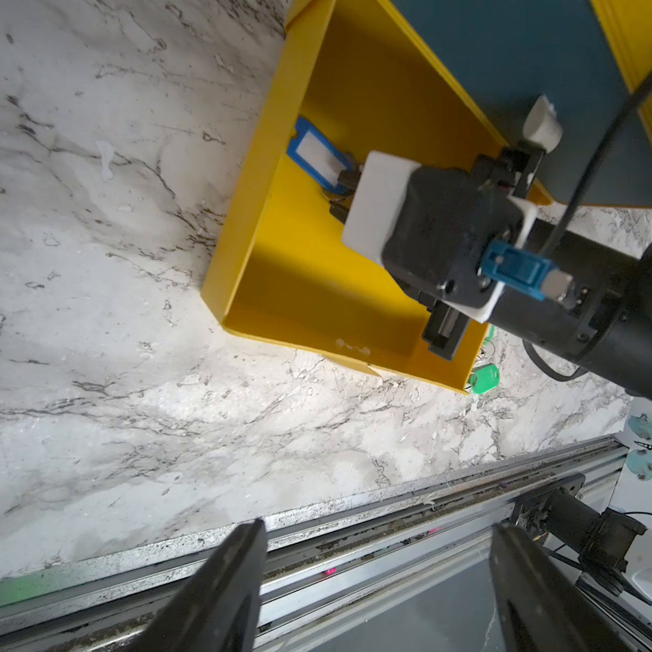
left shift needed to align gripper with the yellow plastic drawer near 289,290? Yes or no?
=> Yes.
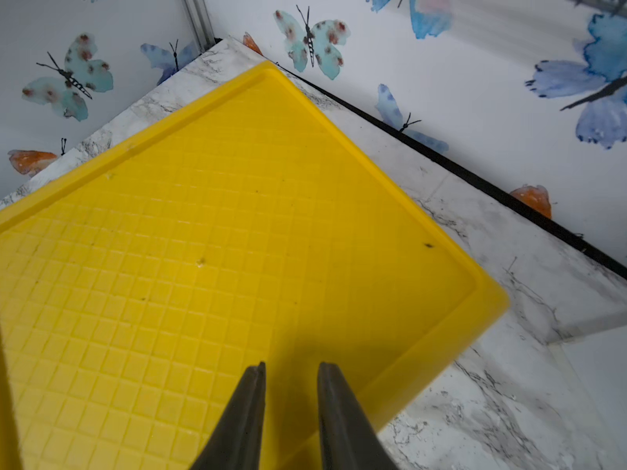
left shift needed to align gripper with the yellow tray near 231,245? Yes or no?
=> Yes.
